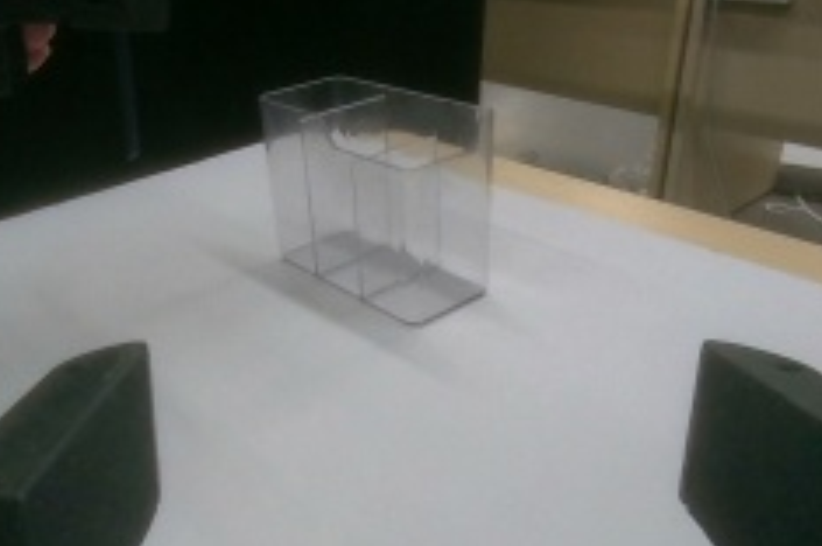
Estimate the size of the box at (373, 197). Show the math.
Real span ≈ 12.7 cm
Edge pixels: (371, 301), (376, 84)
Span in the image = sqrt((376 - 371)^2 + (301 - 84)^2) = 217 px
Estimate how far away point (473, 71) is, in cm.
151.6
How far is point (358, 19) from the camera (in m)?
1.253
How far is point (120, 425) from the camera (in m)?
0.089
